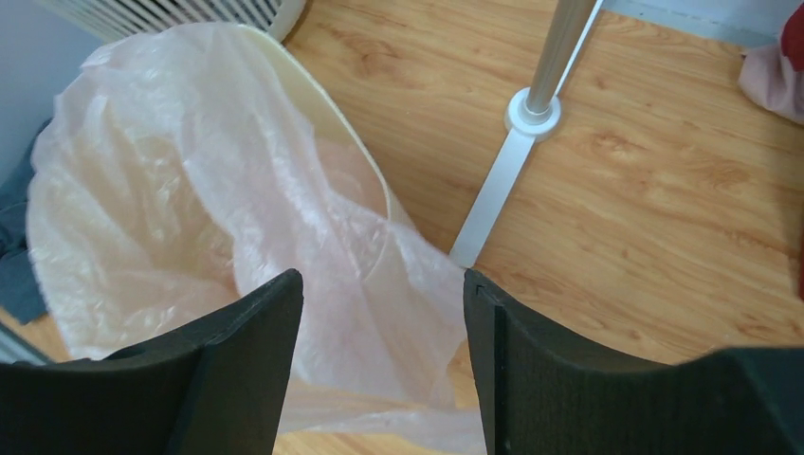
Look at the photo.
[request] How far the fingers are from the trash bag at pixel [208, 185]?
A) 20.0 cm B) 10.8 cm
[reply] B) 10.8 cm
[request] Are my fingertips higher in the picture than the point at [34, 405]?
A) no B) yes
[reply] B) yes
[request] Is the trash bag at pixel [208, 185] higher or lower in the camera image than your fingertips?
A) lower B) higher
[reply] B) higher
